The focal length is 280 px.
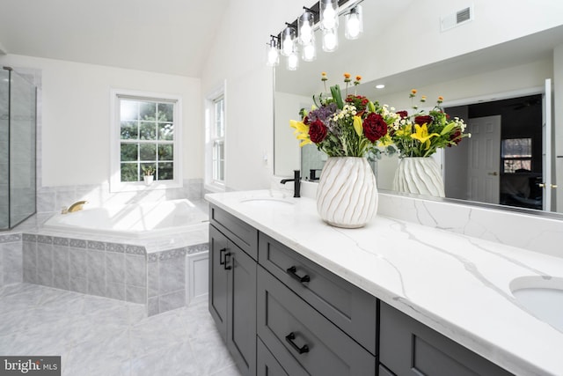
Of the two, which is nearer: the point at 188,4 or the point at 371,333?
the point at 371,333

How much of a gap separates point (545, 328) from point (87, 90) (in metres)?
4.38

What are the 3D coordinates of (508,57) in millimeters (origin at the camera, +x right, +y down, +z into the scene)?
(668, -383, 814)

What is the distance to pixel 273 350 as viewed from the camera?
106 centimetres

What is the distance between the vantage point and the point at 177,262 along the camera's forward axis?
2096 mm

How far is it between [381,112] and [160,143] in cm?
364

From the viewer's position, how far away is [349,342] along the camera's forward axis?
0.69 metres

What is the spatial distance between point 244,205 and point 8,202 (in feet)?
9.09

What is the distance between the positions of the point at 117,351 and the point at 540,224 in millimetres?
2129

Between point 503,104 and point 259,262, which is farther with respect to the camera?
point 259,262

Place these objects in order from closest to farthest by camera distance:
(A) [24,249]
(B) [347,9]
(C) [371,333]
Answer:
(C) [371,333], (B) [347,9], (A) [24,249]

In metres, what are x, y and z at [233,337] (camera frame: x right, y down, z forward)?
(-0.25, 0.78, 1.45)

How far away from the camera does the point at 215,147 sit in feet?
12.6

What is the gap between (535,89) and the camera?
30.1 inches

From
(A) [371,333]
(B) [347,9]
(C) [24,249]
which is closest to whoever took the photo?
(A) [371,333]

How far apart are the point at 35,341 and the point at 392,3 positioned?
2.76m

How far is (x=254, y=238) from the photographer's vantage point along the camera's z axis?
3.91ft

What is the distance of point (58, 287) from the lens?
241 cm

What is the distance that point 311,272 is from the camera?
832mm

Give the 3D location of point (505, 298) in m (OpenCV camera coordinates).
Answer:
(0.42, 0.21, 0.52)

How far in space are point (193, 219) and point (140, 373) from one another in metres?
1.79

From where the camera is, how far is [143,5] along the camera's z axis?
2941mm

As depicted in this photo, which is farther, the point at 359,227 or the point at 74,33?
the point at 74,33
